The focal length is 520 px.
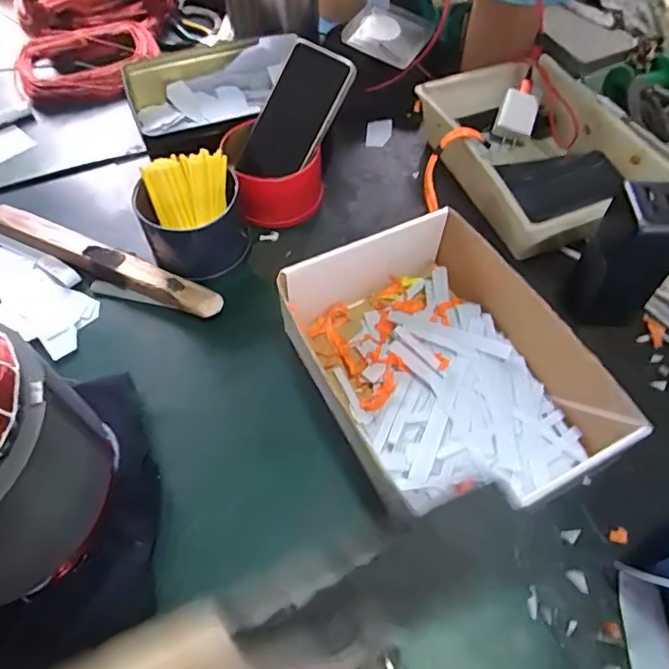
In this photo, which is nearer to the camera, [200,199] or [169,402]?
[169,402]

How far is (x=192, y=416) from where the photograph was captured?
457 mm

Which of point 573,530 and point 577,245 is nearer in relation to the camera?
point 573,530

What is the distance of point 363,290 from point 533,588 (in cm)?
27.4

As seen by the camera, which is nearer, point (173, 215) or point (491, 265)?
point (491, 265)

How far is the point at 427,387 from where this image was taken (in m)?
0.439

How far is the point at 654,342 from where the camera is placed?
19.04 inches

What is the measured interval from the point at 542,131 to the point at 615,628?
0.536 metres

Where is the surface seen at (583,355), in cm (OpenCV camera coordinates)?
(18.4, 1.6, 38.6)

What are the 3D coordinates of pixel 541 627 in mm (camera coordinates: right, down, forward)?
(141, 201, 358)

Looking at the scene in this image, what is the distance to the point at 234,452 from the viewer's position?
0.444 metres

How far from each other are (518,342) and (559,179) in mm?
199

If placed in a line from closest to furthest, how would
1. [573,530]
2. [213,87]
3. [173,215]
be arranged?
[573,530]
[173,215]
[213,87]

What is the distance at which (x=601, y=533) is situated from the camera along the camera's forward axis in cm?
39.2

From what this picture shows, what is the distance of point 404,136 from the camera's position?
66.2 cm

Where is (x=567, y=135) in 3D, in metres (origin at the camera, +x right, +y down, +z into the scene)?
(0.259, -0.222, 0.582)

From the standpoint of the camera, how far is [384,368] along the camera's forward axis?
449 mm

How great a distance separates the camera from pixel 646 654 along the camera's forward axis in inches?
13.75

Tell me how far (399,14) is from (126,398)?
626 mm

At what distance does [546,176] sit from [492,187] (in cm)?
6.8

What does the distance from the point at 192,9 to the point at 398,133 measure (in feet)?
1.313

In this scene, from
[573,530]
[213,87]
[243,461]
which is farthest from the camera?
[213,87]

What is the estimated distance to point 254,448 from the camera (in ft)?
1.462
